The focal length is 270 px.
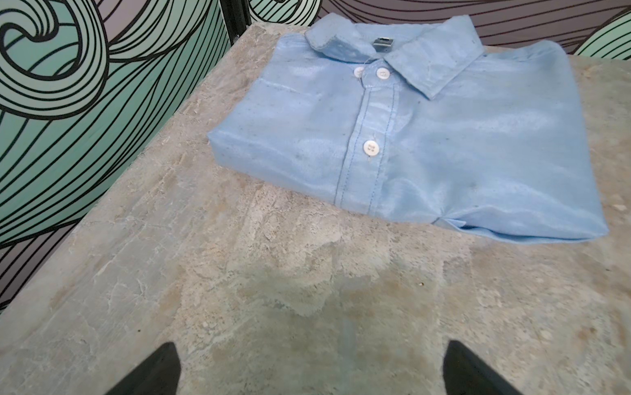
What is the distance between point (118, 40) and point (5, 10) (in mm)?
85

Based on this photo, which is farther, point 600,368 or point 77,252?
point 77,252

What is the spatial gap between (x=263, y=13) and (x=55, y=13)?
26.9cm

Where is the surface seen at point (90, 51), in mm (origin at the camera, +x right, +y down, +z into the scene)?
(-206, -124, 245)

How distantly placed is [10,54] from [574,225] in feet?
1.265

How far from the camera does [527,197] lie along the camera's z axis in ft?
0.529

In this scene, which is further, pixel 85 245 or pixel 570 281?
pixel 85 245

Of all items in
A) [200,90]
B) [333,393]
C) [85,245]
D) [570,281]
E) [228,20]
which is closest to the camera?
[333,393]

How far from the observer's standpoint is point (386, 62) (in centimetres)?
24.2

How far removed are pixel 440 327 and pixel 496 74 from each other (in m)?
0.197

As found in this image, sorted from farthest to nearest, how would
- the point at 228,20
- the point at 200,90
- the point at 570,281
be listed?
the point at 228,20, the point at 200,90, the point at 570,281

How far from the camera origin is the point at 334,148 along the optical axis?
200 mm

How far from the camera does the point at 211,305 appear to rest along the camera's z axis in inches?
6.83

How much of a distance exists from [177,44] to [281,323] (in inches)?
13.36

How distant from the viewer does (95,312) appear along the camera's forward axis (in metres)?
0.173

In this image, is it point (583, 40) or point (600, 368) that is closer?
point (600, 368)

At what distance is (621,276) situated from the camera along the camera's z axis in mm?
178

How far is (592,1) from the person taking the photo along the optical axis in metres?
0.305

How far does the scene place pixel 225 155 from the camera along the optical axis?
0.204 metres

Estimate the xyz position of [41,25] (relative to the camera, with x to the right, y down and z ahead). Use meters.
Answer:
(-0.214, -0.126, 0.208)

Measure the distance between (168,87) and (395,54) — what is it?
0.896ft

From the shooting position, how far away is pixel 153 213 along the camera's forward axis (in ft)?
0.704

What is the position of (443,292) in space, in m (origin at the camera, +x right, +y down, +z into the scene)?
(0.081, 0.056, 0.175)
